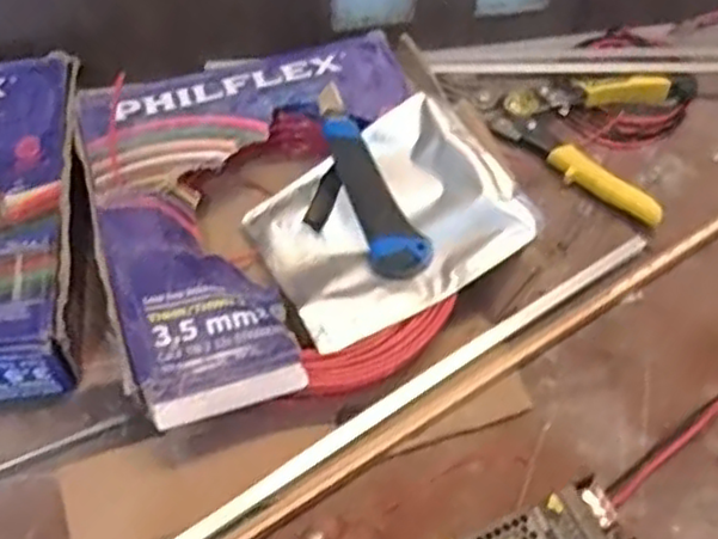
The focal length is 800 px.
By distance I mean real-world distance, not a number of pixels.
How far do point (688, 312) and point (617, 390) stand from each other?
3.68 inches

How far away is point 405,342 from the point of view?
565mm

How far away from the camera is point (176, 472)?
550 millimetres

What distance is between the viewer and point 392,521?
21.08 inches

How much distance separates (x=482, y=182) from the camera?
23.22 inches

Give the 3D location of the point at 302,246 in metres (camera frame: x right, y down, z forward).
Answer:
(-0.043, -0.017, 0.619)

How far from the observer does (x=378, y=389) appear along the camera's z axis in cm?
57.6

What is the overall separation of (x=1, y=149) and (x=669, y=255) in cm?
53.4

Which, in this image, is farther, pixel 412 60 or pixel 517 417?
pixel 412 60

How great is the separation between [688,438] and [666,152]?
11.00 inches

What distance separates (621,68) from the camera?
2.451 feet

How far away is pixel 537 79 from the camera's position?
2.441 feet

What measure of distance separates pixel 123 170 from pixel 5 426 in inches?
7.88

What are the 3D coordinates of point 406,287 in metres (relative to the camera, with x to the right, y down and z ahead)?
(0.035, 0.013, 0.582)

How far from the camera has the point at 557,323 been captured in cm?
61.6

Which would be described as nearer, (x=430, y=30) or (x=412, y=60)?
(x=412, y=60)

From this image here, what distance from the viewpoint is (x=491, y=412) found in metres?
0.578

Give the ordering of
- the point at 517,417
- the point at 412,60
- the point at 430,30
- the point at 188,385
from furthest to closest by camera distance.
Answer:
1. the point at 430,30
2. the point at 412,60
3. the point at 517,417
4. the point at 188,385

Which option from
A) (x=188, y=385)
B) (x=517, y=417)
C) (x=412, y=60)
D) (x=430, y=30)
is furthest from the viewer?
(x=430, y=30)

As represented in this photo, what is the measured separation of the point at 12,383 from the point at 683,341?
0.492 meters

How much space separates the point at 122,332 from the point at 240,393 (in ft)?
0.286

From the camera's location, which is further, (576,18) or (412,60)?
(576,18)

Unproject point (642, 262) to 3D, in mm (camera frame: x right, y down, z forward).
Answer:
(229, -6, 647)
